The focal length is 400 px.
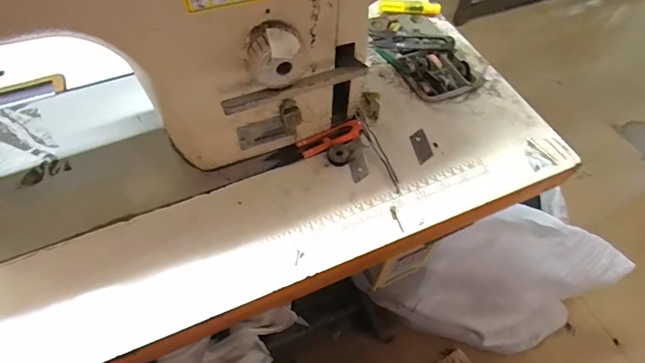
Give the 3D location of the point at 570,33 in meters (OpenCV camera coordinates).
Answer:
(1.078, -0.643, 1.732)

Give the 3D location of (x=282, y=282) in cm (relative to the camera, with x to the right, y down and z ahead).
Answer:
(-3.2, 8.1, 31.9)

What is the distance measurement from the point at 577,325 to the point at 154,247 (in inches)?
44.39

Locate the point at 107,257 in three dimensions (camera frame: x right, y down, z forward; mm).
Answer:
(-177, 63, 329)

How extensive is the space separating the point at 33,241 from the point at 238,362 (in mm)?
260

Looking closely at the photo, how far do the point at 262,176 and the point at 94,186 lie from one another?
155mm

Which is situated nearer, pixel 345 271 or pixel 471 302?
pixel 345 271

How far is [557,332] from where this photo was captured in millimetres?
1043

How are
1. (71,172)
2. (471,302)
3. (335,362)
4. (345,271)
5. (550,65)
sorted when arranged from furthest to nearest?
(550,65), (335,362), (471,302), (71,172), (345,271)

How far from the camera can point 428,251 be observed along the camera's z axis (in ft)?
1.733

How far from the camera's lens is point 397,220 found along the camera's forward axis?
0.354 m

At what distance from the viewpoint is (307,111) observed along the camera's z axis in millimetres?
363

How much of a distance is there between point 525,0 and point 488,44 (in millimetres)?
423

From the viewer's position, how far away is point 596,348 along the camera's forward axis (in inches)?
40.26

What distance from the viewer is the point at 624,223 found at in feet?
3.892

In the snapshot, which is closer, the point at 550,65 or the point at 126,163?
the point at 126,163

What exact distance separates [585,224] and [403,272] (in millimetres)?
929

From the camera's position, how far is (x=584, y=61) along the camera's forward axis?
5.390 ft

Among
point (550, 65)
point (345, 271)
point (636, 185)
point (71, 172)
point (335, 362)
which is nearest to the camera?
point (345, 271)

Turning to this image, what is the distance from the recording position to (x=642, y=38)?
5.574 ft

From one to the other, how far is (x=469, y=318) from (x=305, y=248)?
1.629 ft

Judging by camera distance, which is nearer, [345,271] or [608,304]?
[345,271]

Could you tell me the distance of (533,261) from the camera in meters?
0.677
